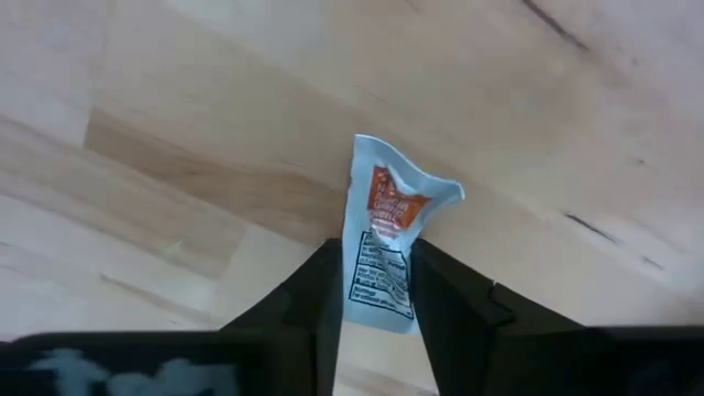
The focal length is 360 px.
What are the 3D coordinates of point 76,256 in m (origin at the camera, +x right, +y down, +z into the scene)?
(-0.085, 0.018, 0.110)

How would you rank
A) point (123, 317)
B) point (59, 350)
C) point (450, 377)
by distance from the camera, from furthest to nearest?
point (123, 317), point (450, 377), point (59, 350)

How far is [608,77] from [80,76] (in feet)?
0.408

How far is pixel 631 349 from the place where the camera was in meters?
0.036

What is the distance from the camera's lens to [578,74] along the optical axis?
84 mm

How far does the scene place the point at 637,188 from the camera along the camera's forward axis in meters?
0.100

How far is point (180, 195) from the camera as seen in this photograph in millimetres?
99

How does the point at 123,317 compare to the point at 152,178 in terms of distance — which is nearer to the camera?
the point at 152,178

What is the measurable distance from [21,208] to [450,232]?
124mm

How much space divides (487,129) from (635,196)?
0.166 feet

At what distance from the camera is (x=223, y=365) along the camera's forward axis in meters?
0.035

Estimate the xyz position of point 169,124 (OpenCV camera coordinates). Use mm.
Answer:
(-45, -18, 89)

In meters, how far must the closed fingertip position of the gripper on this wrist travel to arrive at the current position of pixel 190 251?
0.060

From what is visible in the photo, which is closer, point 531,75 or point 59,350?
point 59,350

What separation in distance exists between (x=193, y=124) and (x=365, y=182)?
0.151 ft

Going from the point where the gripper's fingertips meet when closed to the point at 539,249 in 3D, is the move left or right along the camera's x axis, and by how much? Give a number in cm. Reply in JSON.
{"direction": "right", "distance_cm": 4.8}

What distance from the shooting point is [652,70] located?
83 millimetres

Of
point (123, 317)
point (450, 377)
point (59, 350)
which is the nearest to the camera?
point (59, 350)

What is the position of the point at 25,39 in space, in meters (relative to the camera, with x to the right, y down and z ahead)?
(-0.072, -0.035, 0.079)

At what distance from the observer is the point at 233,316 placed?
0.124 m

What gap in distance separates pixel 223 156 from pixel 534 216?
0.089 m

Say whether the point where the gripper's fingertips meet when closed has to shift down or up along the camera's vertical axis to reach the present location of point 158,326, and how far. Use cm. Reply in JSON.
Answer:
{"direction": "down", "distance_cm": 2.7}

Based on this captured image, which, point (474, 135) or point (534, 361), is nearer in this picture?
point (534, 361)

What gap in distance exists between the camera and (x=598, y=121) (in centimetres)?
9.0

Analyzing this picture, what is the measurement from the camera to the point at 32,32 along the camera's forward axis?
0.078 meters

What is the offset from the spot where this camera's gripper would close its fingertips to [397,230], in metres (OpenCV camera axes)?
(0.003, -0.009, -0.008)
